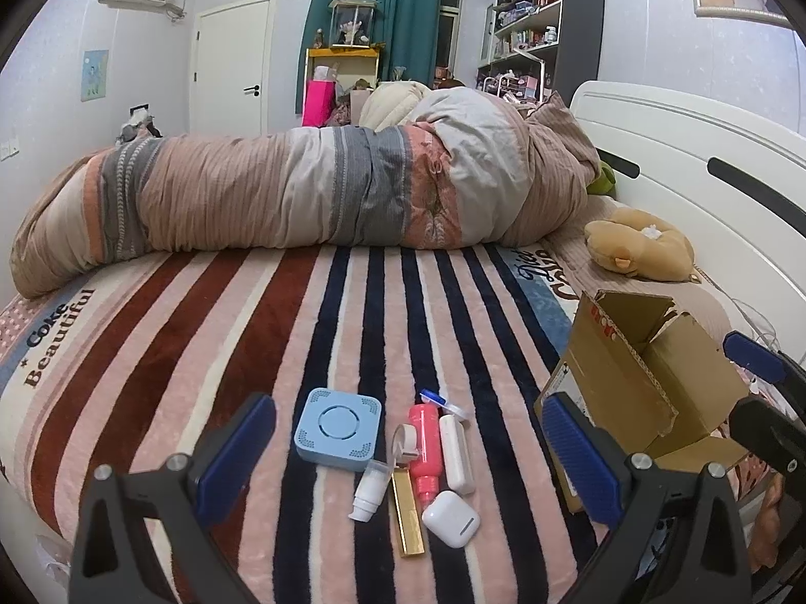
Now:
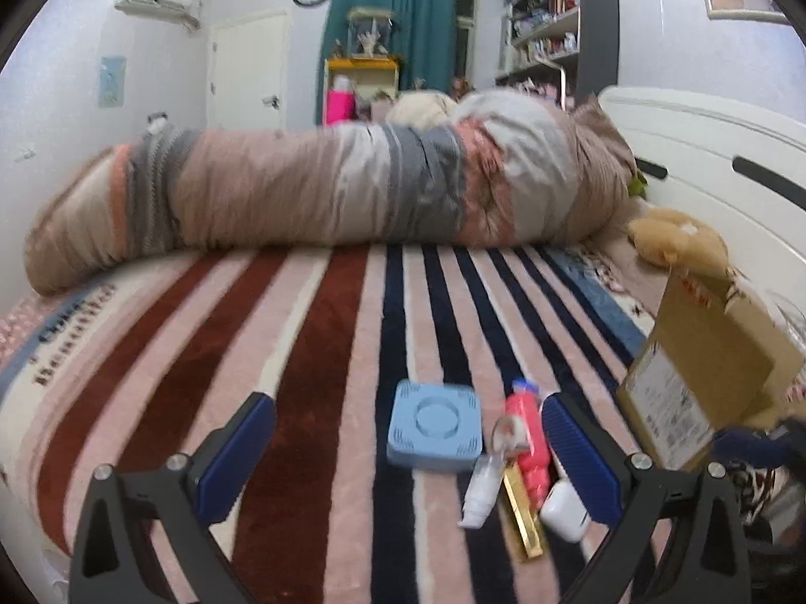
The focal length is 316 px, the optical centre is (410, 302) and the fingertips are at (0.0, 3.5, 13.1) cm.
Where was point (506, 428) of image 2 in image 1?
[400, 436]
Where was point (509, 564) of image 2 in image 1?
[392, 557]
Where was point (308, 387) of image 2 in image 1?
[242, 388]
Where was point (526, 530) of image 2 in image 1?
[406, 531]
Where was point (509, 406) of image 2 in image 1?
[412, 414]
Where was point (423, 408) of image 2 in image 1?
[328, 413]
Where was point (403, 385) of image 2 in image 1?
[314, 393]
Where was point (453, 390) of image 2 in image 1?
[358, 397]
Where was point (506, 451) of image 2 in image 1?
[397, 457]
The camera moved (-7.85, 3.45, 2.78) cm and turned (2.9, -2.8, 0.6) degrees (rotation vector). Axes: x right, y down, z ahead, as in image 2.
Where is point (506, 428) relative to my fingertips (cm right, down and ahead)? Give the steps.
In image 1: (400, 436)
Lens distortion: too large to triangulate
Depth by eye: about 26.4 cm
Right of the camera: about 8.8 cm
Down from the camera: about 11.5 cm
Offset = (right, down, depth) - fingertips = (8.8, 11.5, 26.4) - (0.0, 3.5, 13.1) = (8.8, 8.0, 13.3) cm
If I closed now, would that point be between the fingertips? no
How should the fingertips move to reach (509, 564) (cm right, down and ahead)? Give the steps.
In image 1: (392, 557)
Lens distortion: too large to triangulate
Depth by eye: about 16.6 cm
Right of the camera: about 7.4 cm
Down from the camera: about 19.5 cm
Offset = (right, down, depth) - fingertips = (7.4, 19.5, 16.6) - (0.0, 3.5, 13.1) = (7.4, 16.0, 3.5) cm
If I closed now, would that point be between the fingertips? no
